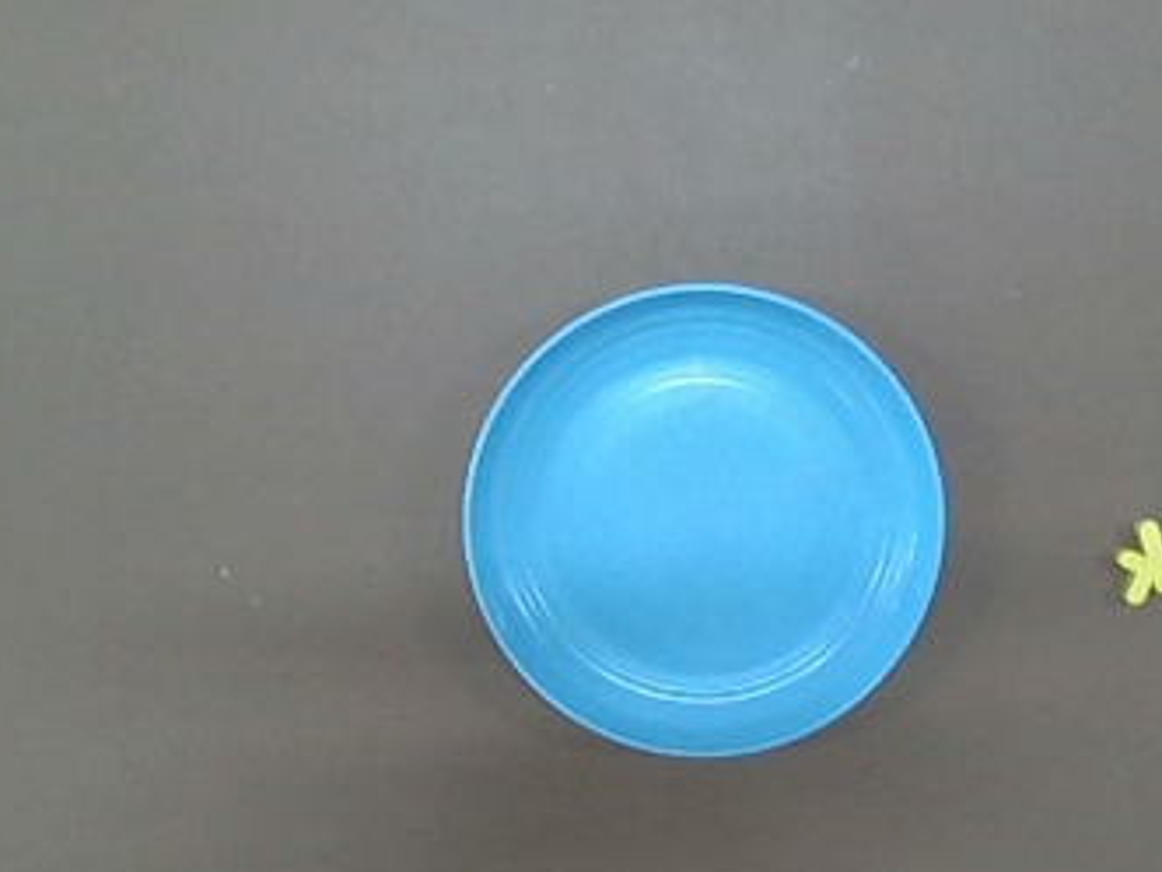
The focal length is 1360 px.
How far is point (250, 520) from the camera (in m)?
0.58
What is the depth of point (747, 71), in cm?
55.9
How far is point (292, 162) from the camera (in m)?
0.57
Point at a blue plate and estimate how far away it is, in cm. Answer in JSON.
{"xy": [705, 481], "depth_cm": 57.4}
